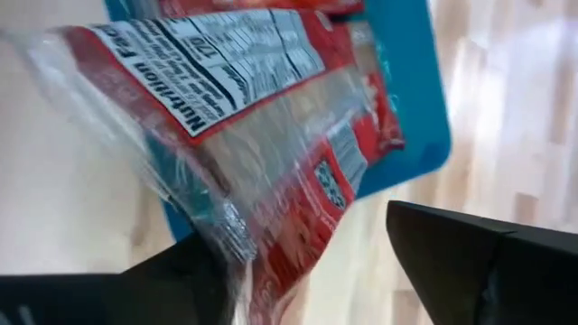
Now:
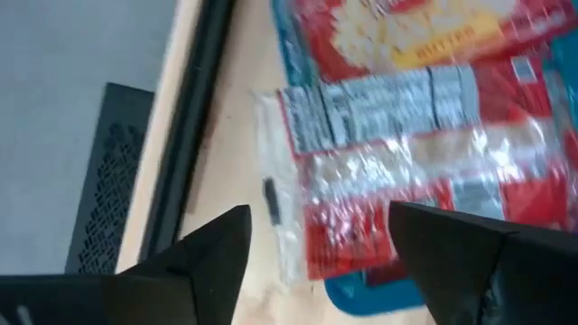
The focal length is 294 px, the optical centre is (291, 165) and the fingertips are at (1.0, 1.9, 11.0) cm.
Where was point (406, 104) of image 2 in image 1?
[270, 51]
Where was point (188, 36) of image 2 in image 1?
out of view
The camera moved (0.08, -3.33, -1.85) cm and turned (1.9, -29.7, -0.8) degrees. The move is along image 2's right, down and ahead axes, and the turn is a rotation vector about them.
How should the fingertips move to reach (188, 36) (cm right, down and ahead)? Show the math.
Same point in image 1: out of view, so can't triangulate
Depth ≈ 23.7 cm
Right of the camera = (x - centre x) × depth / focal length = (188 - 291) × 23.7 / 294 = -8.3 cm
Down from the camera = (y - centre y) × depth / focal length = (36 - 165) × 23.7 / 294 = -10.4 cm
Offset = (right, down, depth) - fingertips = (-8.3, -10.4, 23.7) - (1.0, 1.9, 11.0) = (-9.3, -12.3, 12.7) cm
Between the fingers? no
